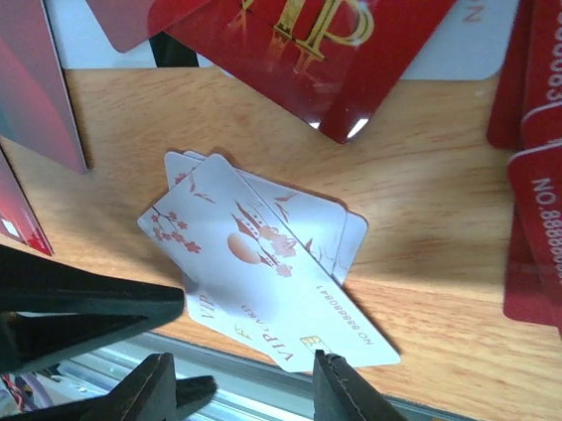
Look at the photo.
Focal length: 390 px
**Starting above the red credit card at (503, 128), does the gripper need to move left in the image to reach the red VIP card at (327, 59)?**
Yes.

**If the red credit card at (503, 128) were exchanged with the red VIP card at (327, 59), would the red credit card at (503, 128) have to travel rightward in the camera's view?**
No.

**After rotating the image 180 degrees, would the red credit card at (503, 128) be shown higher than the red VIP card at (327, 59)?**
Yes.

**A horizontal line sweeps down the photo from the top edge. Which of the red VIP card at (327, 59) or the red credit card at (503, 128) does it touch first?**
The red VIP card.

